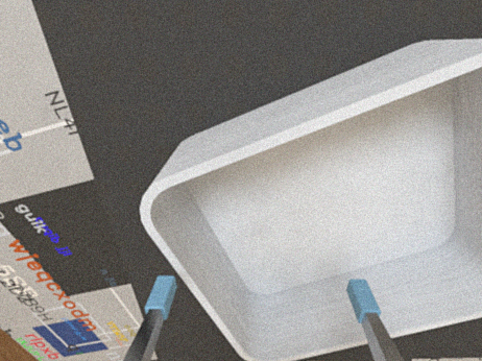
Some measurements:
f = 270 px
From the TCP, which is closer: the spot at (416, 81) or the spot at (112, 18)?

the spot at (416, 81)

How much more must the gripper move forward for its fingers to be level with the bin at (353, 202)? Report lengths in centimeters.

around 7.1 cm

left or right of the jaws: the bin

right

